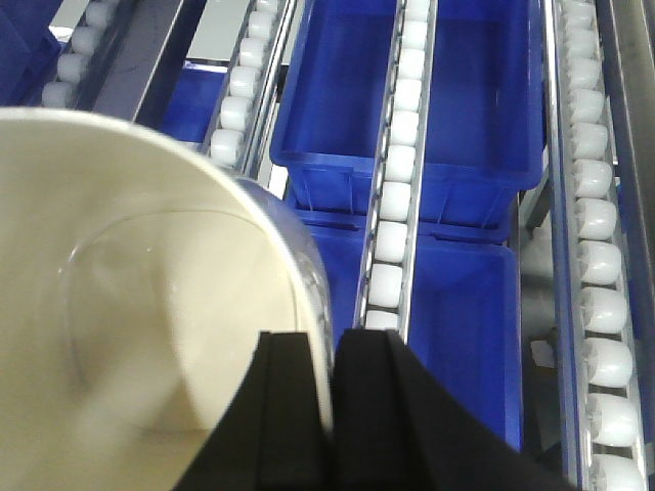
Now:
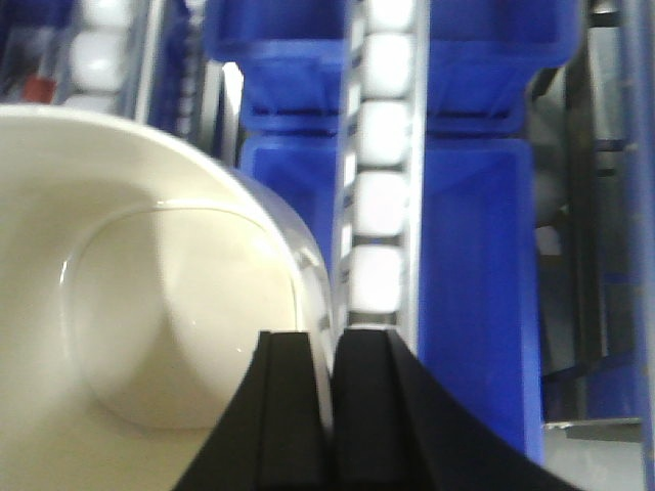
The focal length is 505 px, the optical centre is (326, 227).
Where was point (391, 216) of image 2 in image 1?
[395, 249]
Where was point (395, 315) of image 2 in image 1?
[393, 308]
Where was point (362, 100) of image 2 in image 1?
[382, 182]
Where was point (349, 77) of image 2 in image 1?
[375, 168]
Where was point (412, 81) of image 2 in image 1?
[414, 173]
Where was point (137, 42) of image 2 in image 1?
[250, 138]
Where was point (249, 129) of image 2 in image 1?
hidden
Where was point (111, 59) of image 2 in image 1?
[235, 146]
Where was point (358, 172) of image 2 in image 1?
[377, 222]
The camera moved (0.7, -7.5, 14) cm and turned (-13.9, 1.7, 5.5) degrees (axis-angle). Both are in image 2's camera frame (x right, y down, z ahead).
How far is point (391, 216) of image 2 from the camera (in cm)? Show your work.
Match in image 1: (395, 249)
Lens distortion: small
With the camera's turn undone = (395, 249) rotated by (13.9, -1.7, -5.5) degrees = (377, 119)
Parallax in y = 119 - 216 = -97 px
Pixels from centre = 119 - 227 = -108 px
Depth = (focal length · move down - pixels from centre · move ahead) / parallax = (505 · (-7.5) - (-108) · 14) / (-97) = (-3787.5 - (-1512)) / (-97) = -2275.5 / (-97) = 23.5 cm
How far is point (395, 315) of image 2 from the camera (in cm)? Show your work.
Match in image 1: (393, 308)
Lens distortion: small
With the camera's turn undone = (393, 308) rotated by (13.9, -1.7, -5.5) degrees = (379, 179)
Parallax in y = 179 - 315 = -136 px
Pixels from centre = 179 - 227 = -48 px
Depth = (focal length · move down - pixels from centre · move ahead) / parallax = (505 · (-7.5) - (-48) · 14) / (-136) = (-3787.5 - (-672)) / (-136) = -3115.5 / (-136) = 22.9 cm
